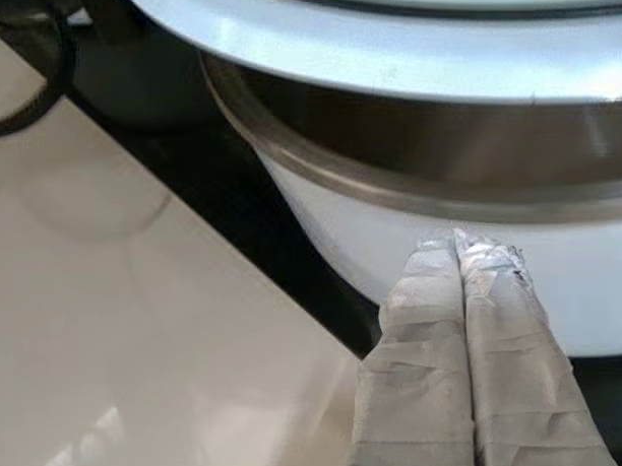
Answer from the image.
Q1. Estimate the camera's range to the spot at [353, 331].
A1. Around 0.312m.

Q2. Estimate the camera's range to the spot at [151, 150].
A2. Around 0.454m.

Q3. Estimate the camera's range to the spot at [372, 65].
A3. Around 0.173m.

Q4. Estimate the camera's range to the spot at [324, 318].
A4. Around 0.323m.

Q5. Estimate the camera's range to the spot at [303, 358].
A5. Around 0.311m.

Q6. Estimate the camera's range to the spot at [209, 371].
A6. Around 0.326m.

